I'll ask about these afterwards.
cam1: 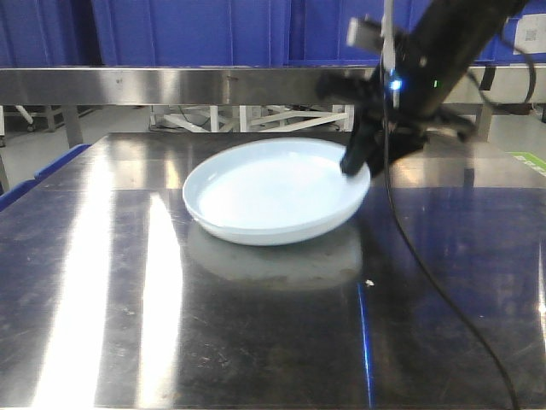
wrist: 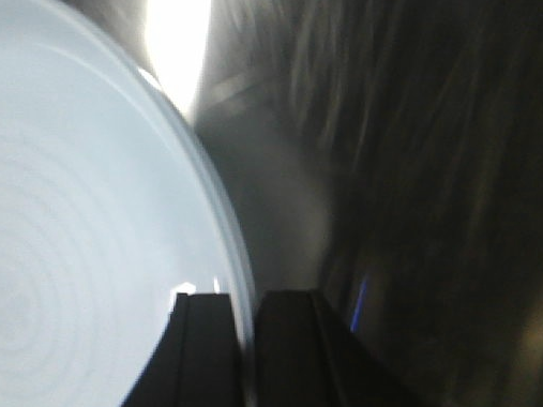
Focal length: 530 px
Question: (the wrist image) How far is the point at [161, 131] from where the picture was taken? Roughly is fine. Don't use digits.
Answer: thirteen centimetres

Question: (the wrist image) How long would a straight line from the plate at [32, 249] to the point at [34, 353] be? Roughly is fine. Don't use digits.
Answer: three centimetres

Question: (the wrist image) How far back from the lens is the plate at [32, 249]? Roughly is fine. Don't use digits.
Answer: sixteen centimetres

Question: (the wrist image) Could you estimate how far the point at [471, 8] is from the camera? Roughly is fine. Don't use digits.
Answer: fifteen centimetres

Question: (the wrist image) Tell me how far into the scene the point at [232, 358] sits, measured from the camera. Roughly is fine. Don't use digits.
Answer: nine centimetres

